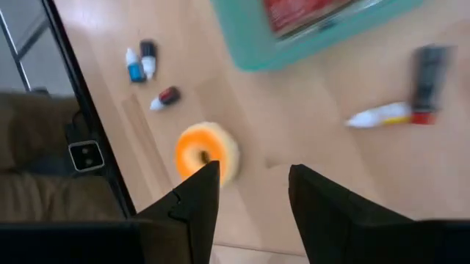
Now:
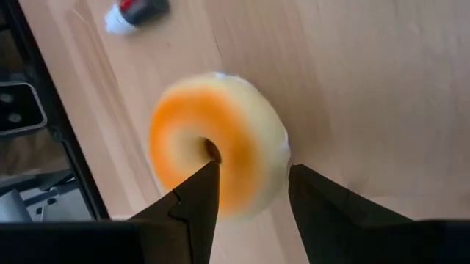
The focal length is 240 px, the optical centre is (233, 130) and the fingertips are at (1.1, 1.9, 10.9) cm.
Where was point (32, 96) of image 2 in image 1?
[97, 149]
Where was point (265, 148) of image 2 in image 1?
[230, 152]
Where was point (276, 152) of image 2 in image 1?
[234, 153]
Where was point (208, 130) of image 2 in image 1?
[204, 147]
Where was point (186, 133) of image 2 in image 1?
[192, 146]
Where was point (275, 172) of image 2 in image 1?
[235, 162]
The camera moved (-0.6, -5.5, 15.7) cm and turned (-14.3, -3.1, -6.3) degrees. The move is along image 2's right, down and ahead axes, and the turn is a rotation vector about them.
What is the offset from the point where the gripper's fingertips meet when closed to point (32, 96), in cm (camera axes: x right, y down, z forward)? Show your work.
Same point in image 1: (97, 149)
Lens distortion: small
Corrected for the turn = (97, 149) rotated by (14.3, 3.1, 6.3) degrees = (113, 75)
Parallax in x = 113 - 32 = 81 px
Pixels from centre = 113 - 233 = -120 px
Depth = (focal length · move right - pixels from centre · move ahead) / parallax = (240 · (-0.6) - (-120) · 15.7) / 81 = (-144 - (-1884)) / 81 = 1740 / 81 = 21.5 cm
Right of the camera ≈ -18.2 cm
Down from the camera ≈ -3.1 cm
Offset = (right, down, depth) - fingertips = (-18.2, -3.1, 21.5) - (1.1, 1.9, 10.9) = (-19.3, -5.0, 10.6) cm
Between the fingers? no
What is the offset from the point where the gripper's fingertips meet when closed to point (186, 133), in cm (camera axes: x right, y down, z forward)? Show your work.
Same point in image 1: (192, 146)
Lens distortion: small
Corrected for the turn = (192, 146) rotated by (14.3, 3.1, 6.3) degrees = (207, 82)
Parallax in y = 82 - 133 = -51 px
Pixels from centre = 82 - 130 = -48 px
Depth = (focal length · move down - pixels from centre · move ahead) / parallax = (240 · (-5.5) - (-48) · 15.7) / (-51) = (-1320 - (-753.6)) / (-51) = -566.4 / (-51) = 11.1 cm
Right of the camera = (x - centre x) · depth / focal length = (186 - 233) · 11.1 / 240 = -2.2 cm
Down from the camera = (y - centre y) · depth / focal length = (133 - 130) · 11.1 / 240 = 0.1 cm
Offset = (right, down, depth) - fingertips = (-2.2, 0.1, 11.1) - (1.1, 1.9, 10.9) = (-3.3, -1.8, 0.2) cm
Between the fingers? maybe
